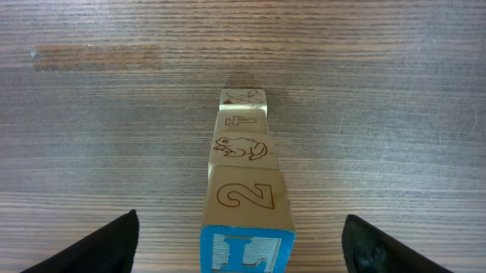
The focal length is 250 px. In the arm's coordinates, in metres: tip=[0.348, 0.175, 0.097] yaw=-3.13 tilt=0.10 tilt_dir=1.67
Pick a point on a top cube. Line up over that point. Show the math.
Top cube: pixel (240, 98)
Going straight down, the gripper lands at: (240, 226)
Error right in the picture ≈ 0.000 m
Error up in the picture ≈ 0.017 m
Picture right, in the arm's axes = (cos(yaw), sin(yaw)) = (cos(-3.13), sin(-3.13)) = (-1.000, -0.012)
Picture up, in the arm's axes = (-sin(yaw), cos(yaw)) = (0.012, -1.000)
Move = error right × picture right + error up × picture up = 0.000 × (-1.000, -0.012) + 0.017 × (0.012, -1.000) = (0.000, -0.017) m
Goal = tip + move = (0.348, 0.175) + (0.000, -0.017) = (0.348, 0.158) m
Distance to move = √(0.000² + (-0.017)²) = 0.017 m
Already lined up (within 0.02 m)? 0.017 < 0.02, so yes
